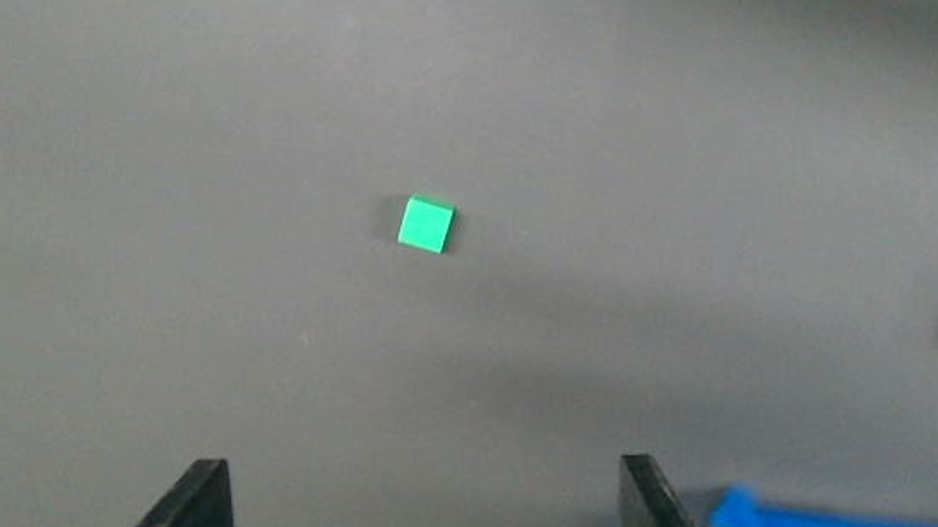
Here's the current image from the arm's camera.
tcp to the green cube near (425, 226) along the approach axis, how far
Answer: about 15.1 inches
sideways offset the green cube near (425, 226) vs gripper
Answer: 1.0 inches left
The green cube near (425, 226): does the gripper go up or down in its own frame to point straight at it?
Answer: up
